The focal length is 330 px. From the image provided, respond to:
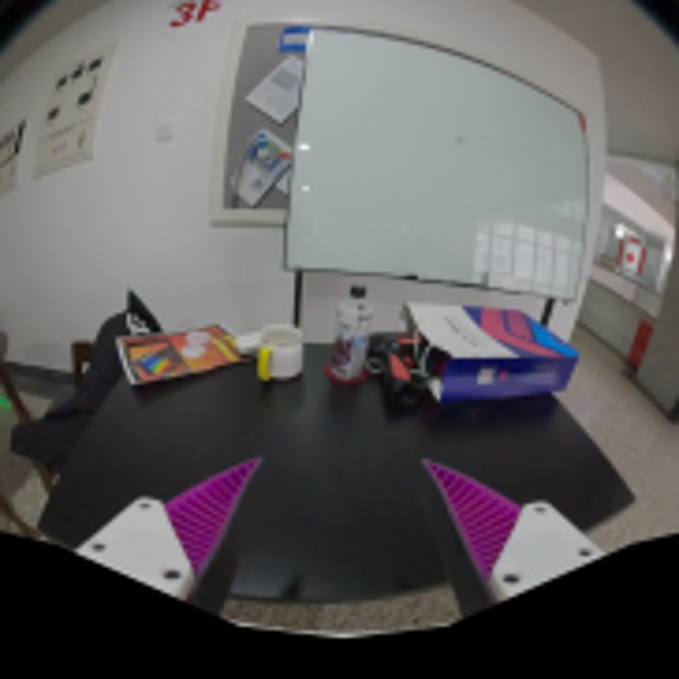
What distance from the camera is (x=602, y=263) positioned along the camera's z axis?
342.7 cm

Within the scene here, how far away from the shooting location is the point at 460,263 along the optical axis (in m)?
1.03

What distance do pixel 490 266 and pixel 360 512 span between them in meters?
0.97

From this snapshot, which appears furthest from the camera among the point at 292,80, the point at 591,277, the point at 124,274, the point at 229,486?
the point at 591,277

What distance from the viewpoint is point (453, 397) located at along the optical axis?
2.057 ft

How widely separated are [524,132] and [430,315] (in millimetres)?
864

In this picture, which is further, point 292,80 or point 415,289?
point 415,289

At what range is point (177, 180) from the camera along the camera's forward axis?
1.20 metres

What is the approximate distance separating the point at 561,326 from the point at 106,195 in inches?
105.83

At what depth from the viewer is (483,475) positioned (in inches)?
17.63

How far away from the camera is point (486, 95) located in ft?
2.73

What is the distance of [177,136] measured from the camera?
110.5 cm

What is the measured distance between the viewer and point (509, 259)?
1.04 meters

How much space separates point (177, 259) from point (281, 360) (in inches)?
42.08

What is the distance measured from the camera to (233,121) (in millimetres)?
1099

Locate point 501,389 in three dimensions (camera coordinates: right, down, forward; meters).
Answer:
(0.355, 0.110, 0.647)

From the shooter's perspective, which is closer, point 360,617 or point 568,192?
point 360,617

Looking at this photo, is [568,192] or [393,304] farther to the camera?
[393,304]

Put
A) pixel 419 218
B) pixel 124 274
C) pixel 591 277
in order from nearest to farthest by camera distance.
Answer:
pixel 419 218
pixel 124 274
pixel 591 277

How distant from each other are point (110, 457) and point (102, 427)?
0.08m

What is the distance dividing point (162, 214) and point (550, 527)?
63.24 inches

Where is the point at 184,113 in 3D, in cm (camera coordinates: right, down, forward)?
(-69.4, -100.7, 105.9)

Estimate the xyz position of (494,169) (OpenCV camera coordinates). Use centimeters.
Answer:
(53.8, -59.5, 93.4)
